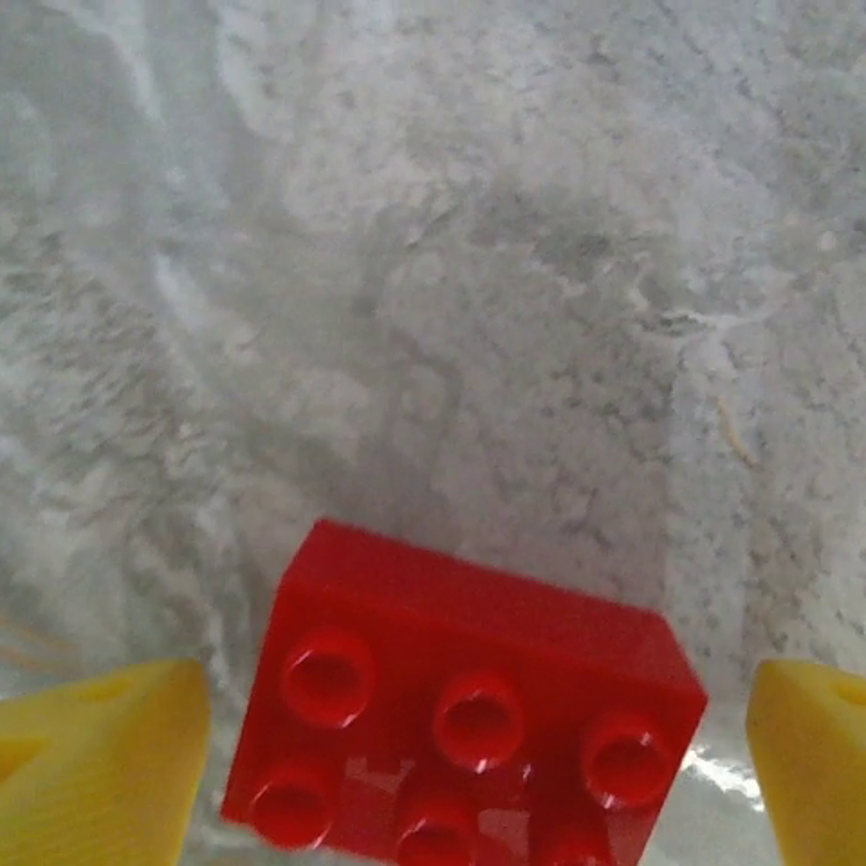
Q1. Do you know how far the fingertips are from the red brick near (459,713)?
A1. approximately 0.020m

